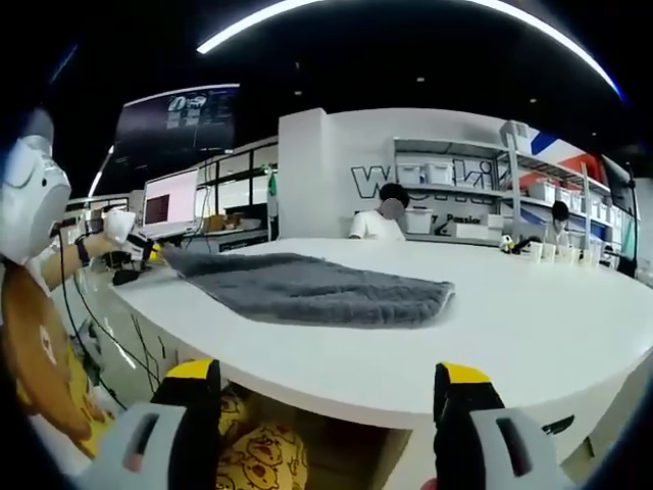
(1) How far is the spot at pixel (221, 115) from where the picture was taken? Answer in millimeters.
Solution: Roughly 676 millimeters.
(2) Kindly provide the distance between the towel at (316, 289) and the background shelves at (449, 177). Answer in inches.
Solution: Straight line: 102.3 inches.
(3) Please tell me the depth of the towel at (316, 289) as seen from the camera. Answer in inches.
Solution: The towel at (316, 289) sits about 14.6 inches away.
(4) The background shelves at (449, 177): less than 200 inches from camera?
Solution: Yes.
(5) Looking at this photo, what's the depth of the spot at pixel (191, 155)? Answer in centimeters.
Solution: 68.5 centimeters or so.
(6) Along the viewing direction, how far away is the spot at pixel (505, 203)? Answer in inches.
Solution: I'd say 106.2 inches.
